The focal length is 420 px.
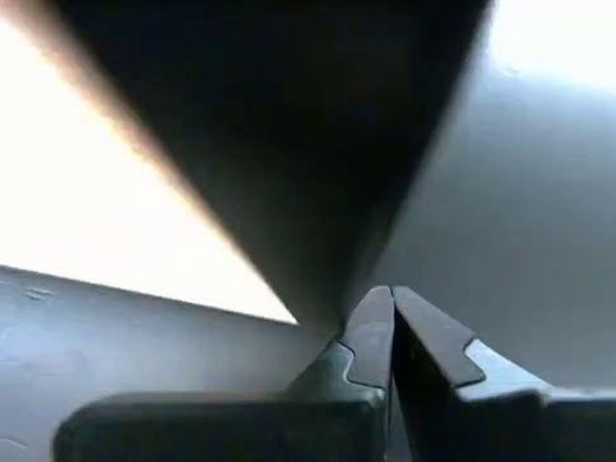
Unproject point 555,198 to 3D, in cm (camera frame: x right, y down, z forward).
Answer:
(12.0, -1.6, 19.0)

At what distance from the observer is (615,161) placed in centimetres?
19.4

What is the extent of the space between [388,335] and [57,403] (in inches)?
6.30

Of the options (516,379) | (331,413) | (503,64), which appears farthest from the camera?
(503,64)

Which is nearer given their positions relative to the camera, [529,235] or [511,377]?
[511,377]

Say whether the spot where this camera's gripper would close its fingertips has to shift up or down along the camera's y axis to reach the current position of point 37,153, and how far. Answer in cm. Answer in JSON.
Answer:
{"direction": "up", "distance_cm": 4.8}

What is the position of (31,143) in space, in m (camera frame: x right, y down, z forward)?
(-0.103, -0.033, 0.169)

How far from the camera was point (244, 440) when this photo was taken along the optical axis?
36 mm

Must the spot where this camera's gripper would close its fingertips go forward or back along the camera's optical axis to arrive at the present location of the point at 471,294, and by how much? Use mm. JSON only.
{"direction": "forward", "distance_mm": 72}

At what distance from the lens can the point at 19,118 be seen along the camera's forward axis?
171mm

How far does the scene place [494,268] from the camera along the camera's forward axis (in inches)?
7.17

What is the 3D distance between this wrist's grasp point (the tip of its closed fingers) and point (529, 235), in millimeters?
114

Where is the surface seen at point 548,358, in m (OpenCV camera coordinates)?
(0.104, 0.055, 0.170)

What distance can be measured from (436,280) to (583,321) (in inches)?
2.69

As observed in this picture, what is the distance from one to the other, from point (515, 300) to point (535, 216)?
0.043m

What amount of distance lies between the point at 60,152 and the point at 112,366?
0.087 m

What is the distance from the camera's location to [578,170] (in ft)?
0.634

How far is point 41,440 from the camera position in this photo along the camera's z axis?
0.173 m

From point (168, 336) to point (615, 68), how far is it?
0.260m

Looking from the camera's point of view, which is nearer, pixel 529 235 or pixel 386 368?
pixel 386 368

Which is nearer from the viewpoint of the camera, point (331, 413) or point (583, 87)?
point (331, 413)

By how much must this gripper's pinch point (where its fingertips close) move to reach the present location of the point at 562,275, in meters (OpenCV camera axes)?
(0.094, 0.001, 0.073)

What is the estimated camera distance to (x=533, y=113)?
0.659ft

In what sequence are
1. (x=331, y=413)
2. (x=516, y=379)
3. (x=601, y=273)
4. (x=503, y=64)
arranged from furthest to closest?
(x=503, y=64) → (x=601, y=273) → (x=516, y=379) → (x=331, y=413)

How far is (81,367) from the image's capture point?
181 mm

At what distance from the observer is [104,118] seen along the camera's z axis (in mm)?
170

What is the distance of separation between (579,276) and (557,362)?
0.041m
